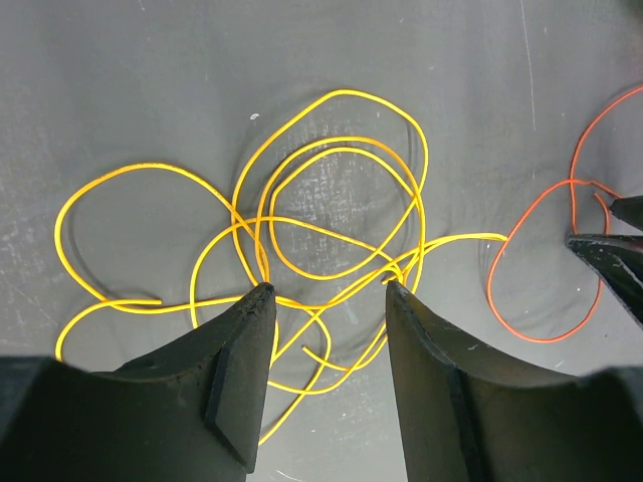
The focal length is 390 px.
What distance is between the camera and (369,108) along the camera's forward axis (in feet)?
0.643

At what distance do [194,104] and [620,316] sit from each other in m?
0.380

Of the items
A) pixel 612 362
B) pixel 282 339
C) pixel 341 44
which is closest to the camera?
pixel 341 44

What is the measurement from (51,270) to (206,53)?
0.110 m

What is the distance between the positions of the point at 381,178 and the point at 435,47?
0.072 metres

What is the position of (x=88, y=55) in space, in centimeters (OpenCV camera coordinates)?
(-8.9, -7.0, 14.6)

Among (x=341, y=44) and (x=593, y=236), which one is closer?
(x=341, y=44)

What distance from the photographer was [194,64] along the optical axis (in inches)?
6.32

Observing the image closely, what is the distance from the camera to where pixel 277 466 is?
236 millimetres

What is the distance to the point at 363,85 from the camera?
192mm

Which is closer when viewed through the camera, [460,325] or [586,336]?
[460,325]

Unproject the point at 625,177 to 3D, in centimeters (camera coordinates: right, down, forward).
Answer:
(22.4, -4.8, 29.1)

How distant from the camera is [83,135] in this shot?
0.152 meters

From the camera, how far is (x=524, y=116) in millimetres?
237

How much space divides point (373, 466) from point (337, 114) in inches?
9.14

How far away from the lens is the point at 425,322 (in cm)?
10.1

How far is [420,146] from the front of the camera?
0.214 m
